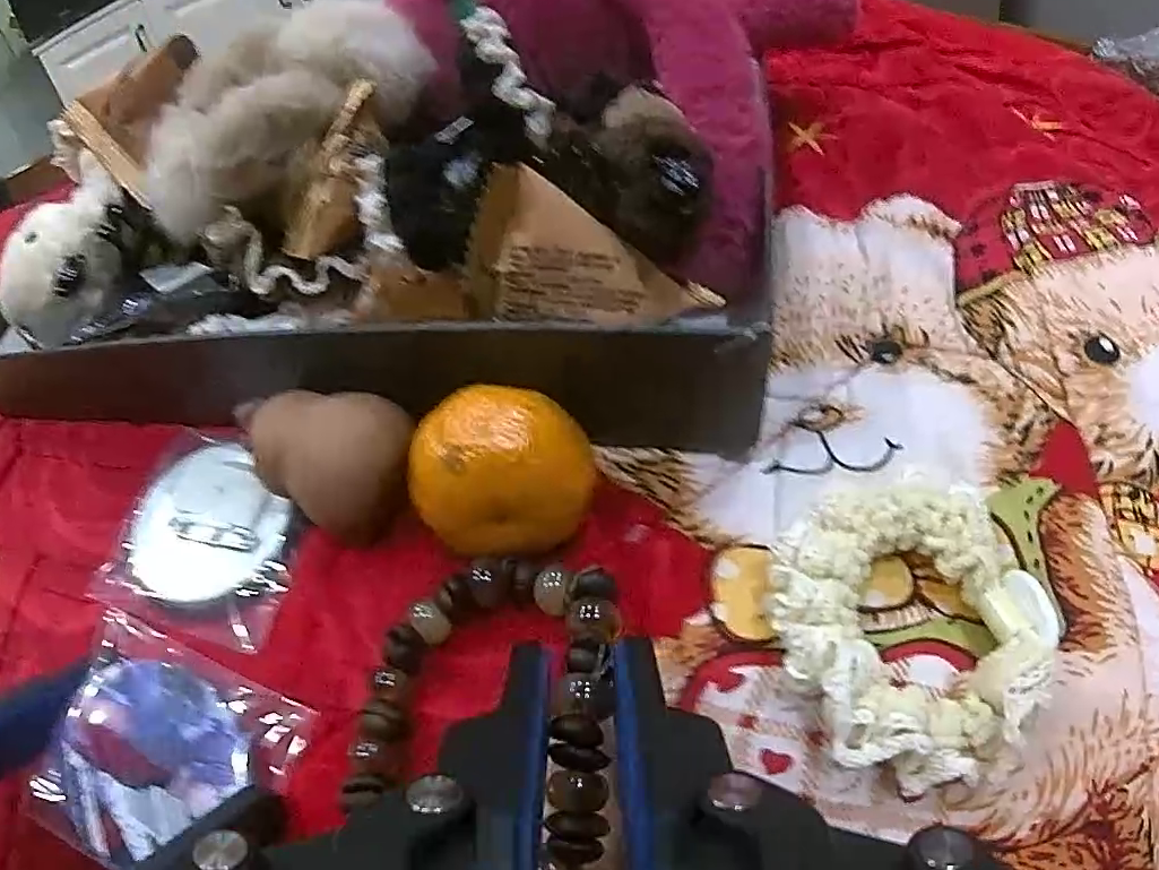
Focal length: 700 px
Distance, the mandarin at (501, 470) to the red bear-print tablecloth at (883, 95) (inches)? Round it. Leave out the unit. 10
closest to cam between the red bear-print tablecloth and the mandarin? mandarin
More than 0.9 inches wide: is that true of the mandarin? Yes
